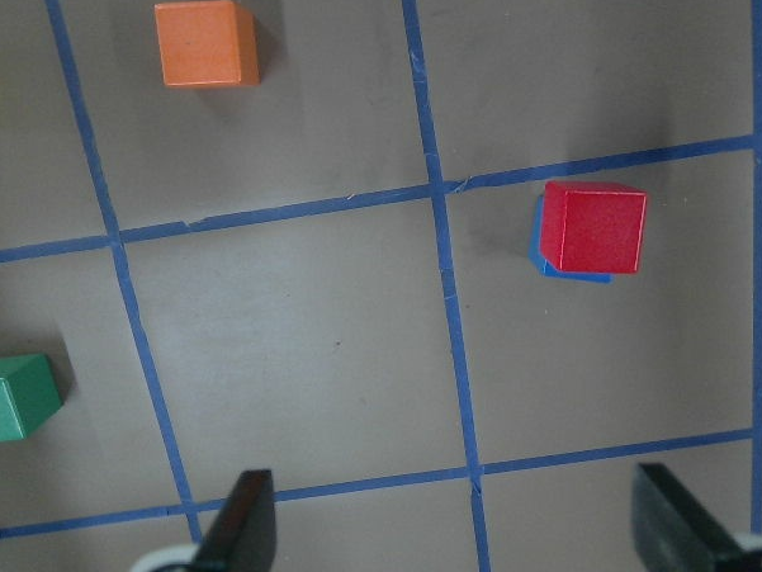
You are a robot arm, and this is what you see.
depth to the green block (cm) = 44.1
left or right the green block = left
